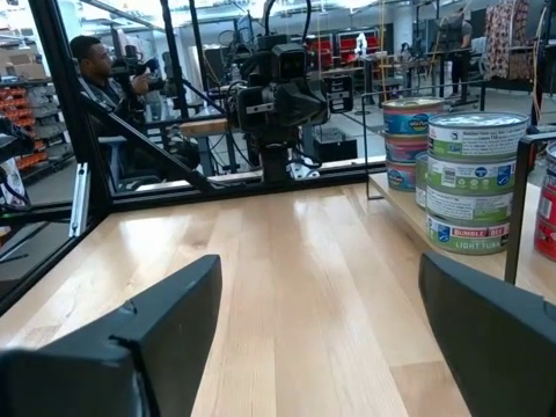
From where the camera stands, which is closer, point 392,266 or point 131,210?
point 392,266

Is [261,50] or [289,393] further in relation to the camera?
[261,50]

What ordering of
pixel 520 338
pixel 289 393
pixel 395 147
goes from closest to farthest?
pixel 520 338, pixel 289 393, pixel 395 147

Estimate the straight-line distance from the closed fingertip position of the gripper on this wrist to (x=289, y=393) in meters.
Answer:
0.217

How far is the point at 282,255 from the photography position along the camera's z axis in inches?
19.31

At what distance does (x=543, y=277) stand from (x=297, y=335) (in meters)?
0.219

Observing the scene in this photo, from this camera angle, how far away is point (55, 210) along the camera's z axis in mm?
748

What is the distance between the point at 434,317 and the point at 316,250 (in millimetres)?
398

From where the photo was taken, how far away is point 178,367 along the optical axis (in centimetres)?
7.6

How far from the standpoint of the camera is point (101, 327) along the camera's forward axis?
65mm

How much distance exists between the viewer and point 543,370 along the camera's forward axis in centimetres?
6.1

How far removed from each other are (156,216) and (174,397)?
2.120 feet

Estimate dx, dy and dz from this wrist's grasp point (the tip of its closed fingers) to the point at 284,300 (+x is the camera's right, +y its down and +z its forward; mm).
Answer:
(-4, 80, 291)

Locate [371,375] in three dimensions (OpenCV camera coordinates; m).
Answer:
(0.074, 0.133, 0.294)

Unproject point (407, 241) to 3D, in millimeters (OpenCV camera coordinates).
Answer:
(169, 43, 490)

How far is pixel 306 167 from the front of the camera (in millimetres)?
775

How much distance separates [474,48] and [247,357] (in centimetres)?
467.0

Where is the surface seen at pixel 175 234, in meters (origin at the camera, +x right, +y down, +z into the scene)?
(-0.163, 0.042, 0.597)

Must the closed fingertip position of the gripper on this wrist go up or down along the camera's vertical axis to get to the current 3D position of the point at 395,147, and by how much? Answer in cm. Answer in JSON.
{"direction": "up", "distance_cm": 10.7}

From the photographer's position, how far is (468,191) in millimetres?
357

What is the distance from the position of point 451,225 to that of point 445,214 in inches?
0.47

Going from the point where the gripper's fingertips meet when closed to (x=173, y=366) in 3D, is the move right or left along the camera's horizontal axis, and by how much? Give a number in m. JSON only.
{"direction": "left", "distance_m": 0.032}

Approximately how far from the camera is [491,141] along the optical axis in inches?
13.16

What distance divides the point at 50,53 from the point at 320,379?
706mm

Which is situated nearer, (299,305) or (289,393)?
(289,393)

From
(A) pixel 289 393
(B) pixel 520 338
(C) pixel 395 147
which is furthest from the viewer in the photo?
(C) pixel 395 147

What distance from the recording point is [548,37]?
3402 mm
